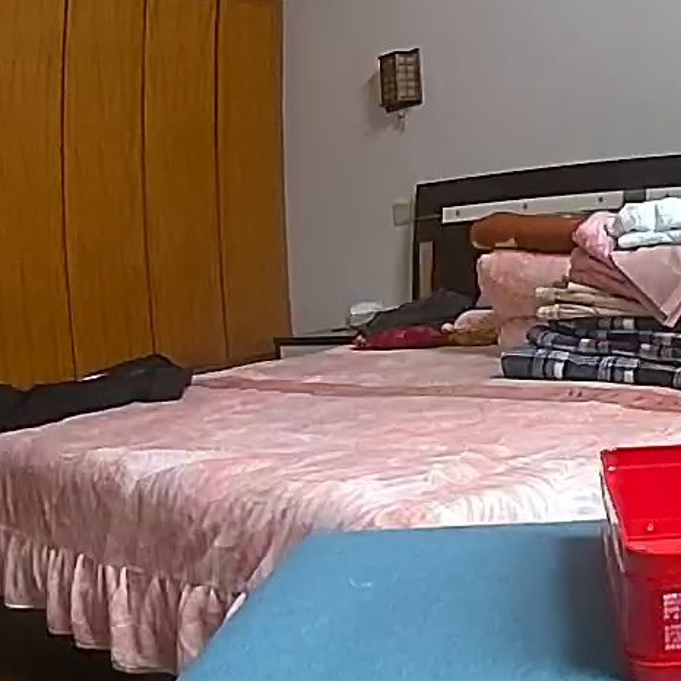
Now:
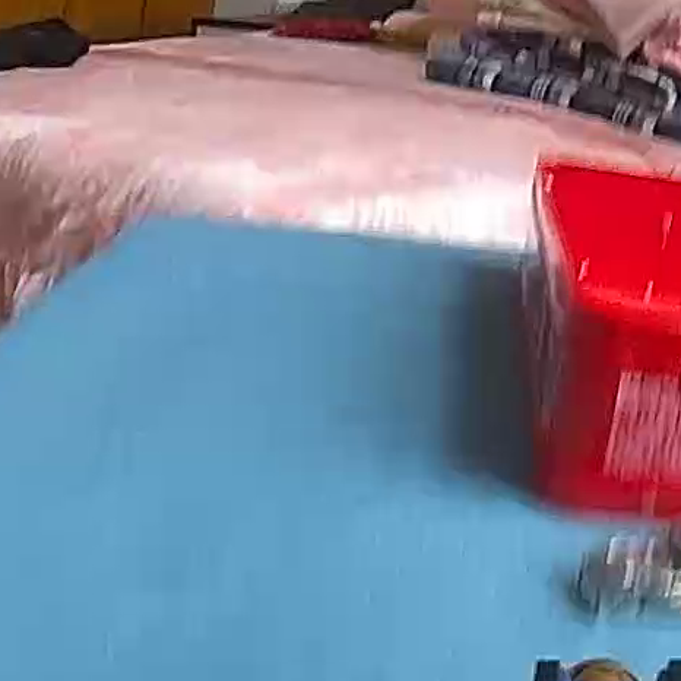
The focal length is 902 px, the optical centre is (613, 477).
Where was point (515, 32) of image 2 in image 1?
[573, 320]
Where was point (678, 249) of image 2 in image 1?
out of view
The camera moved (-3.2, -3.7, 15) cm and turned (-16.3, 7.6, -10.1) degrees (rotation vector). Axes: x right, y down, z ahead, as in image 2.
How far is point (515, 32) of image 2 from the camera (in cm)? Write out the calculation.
Same point in image 1: (573, 320)
Lens distortion: too large to triangulate
Depth ≈ 146.6 cm
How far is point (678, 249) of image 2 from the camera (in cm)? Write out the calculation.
Same point in image 1: out of view, so can't triangulate
Depth ≈ 46.7 cm
